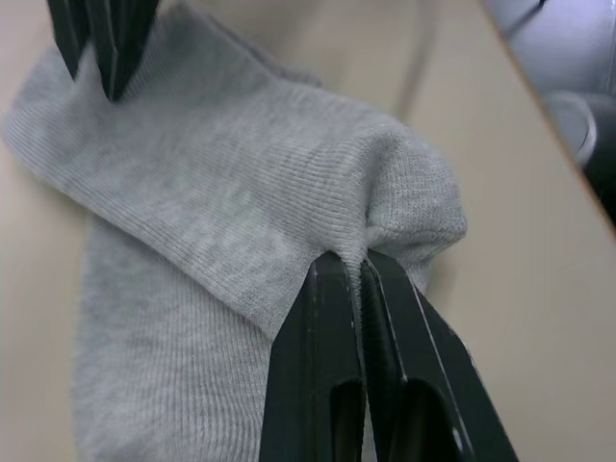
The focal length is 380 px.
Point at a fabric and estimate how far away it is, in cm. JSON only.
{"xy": [229, 170], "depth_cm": 12.0}
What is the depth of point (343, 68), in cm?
17.5
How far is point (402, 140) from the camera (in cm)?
10.4
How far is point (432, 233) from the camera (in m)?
0.10
